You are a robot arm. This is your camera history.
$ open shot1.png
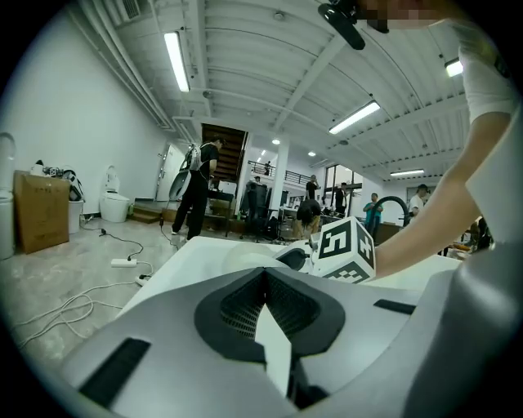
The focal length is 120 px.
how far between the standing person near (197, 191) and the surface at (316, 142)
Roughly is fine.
3.4 metres
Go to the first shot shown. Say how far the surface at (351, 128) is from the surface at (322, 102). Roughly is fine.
1.0 metres
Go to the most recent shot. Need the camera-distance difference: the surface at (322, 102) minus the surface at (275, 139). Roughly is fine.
-1.3 metres
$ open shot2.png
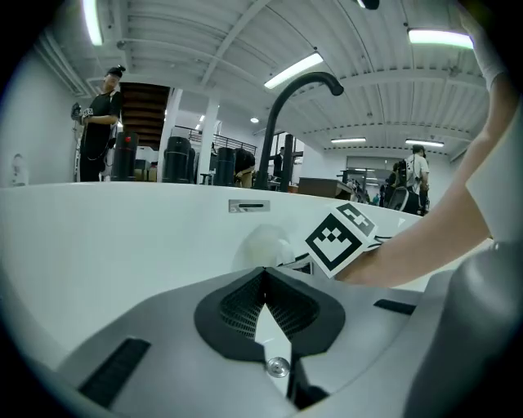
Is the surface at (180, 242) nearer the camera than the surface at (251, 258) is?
yep
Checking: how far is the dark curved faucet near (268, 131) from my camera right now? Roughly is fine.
0.3 metres
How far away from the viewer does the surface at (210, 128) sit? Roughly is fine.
2.2 metres
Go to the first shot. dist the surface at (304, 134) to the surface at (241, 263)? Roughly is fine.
3.6 metres
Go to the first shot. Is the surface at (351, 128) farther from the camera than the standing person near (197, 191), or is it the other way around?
the surface at (351, 128)
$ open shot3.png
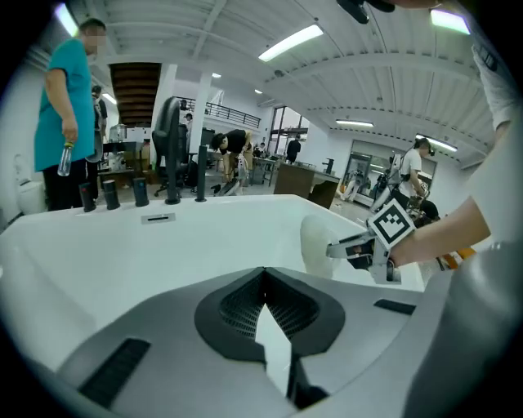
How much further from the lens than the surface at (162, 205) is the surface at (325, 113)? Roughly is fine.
2.9 metres
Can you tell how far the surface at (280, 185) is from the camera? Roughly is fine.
1.4 metres
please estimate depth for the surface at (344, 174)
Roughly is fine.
4.5 metres
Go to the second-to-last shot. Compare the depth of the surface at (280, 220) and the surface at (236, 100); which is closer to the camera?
the surface at (280, 220)
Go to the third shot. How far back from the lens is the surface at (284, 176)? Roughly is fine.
1.3 metres
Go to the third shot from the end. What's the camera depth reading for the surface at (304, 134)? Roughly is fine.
2.9 metres
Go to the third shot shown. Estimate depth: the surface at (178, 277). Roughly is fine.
0.4 metres
